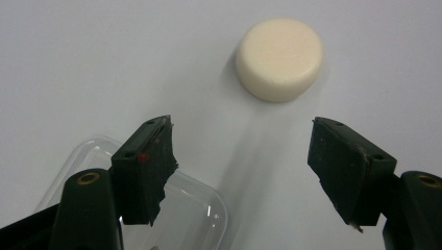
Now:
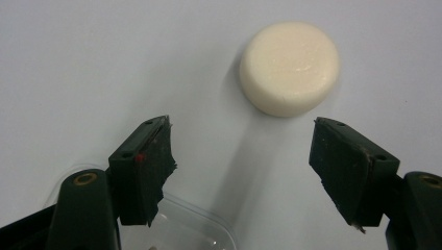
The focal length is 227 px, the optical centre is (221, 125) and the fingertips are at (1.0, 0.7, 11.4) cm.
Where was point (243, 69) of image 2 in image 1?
[239, 58]
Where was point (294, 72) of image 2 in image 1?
[283, 59]
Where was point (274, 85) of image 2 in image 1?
[265, 70]
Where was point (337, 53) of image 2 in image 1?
[320, 44]
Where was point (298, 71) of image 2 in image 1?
[286, 58]
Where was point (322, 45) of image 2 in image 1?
[308, 37]
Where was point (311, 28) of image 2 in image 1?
[298, 23]
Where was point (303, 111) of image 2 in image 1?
[292, 96]
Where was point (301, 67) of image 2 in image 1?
[289, 55]
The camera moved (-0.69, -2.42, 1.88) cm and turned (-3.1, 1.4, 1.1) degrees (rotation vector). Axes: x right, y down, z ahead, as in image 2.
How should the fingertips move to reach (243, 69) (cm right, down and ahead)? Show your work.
Match in image 1: (239, 58)
Lens distortion: small
With the camera's turn undone = (239, 58) rotated by (3.1, -1.4, -1.1) degrees = (232, 44)
Disparity in y = 44 - 69 = -25 px
Pixels from centre = 44 - 125 = -81 px
Depth = (focal length * move down - pixels from centre * move ahead) / disparity = (227 * (-2.42) - (-81) * 1.88) / (-25) = (-549.34 - (-152.28)) / (-25) = -397.06 / (-25) = 15.9 cm
Right of the camera = (x - centre x) * depth / focal length = (243 - 221) * 15.9 / 227 = 1.5 cm
Down from the camera = (y - centre y) * depth / focal length = (69 - 125) * 15.9 / 227 = -3.9 cm
Offset = (right, down, depth) - fingertips = (1.5, -3.9, 15.9) - (1.0, 0.7, 11.4) = (0.5, -4.6, 4.5) cm
Would closing now pinch that exact spot? no
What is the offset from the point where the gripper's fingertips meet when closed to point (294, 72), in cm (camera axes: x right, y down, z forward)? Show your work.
Match in image 1: (283, 59)
Lens distortion: small
With the camera's turn undone = (283, 59) rotated by (3.1, -1.4, -1.1) degrees = (277, 45)
Disparity in y = 45 - 72 = -27 px
Pixels from centre = 45 - 125 = -80 px
Depth = (focal length * move down - pixels from centre * move ahead) / disparity = (227 * (-2.42) - (-80) * 1.88) / (-27) = (-549.34 - (-150.4)) / (-27) = -398.94 / (-27) = 14.8 cm
Right of the camera = (x - centre x) * depth / focal length = (294 - 221) * 14.8 / 227 = 4.8 cm
Down from the camera = (y - centre y) * depth / focal length = (72 - 125) * 14.8 / 227 = -3.5 cm
Offset = (right, down, depth) - fingertips = (4.8, -3.5, 14.8) - (1.0, 0.7, 11.4) = (3.8, -4.2, 3.4) cm
Would closing now pinch that exact spot? no
